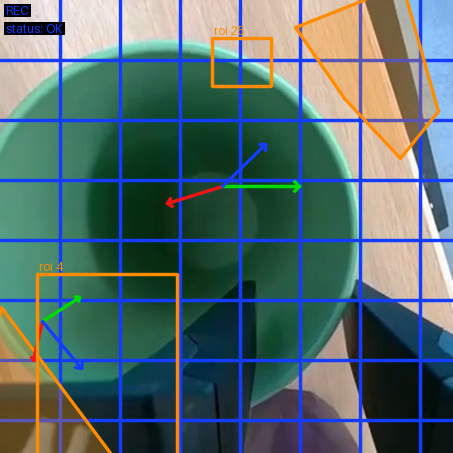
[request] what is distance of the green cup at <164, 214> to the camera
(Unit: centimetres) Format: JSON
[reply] {"result_cm": 18.4}
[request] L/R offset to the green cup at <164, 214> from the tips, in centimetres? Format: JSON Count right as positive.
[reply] {"right_cm": -5.7}
